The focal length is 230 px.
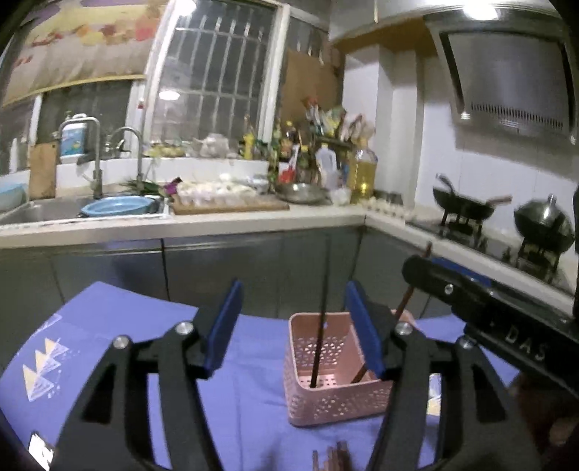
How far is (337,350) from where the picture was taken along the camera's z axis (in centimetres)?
27.2

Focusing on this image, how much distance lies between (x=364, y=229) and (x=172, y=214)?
2.377ft

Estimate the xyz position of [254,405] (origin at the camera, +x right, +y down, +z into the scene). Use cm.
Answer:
(-4.6, 21.4, 22.7)

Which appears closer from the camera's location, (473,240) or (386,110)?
(473,240)

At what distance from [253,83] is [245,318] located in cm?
136.4

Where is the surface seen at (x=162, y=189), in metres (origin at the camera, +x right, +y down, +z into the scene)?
(-0.506, -0.179, 0.793)

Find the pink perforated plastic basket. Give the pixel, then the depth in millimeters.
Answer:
(337, 370), 280 millimeters

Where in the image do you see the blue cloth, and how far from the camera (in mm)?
(117, 322), 298 mm

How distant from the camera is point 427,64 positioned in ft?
2.949

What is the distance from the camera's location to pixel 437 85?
2.966 ft

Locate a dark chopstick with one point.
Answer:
[319,345]

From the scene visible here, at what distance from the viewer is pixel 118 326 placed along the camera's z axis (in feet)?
0.959

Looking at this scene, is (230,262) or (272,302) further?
(272,302)

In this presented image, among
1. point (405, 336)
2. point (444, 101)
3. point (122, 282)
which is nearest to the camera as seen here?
point (405, 336)

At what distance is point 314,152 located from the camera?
112.2 cm

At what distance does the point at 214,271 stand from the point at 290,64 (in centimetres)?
125.6

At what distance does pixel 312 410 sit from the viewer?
18.9 cm

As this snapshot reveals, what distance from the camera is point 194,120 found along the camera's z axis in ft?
3.596

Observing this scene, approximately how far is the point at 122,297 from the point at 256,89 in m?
1.334

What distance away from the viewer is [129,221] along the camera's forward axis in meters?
0.491
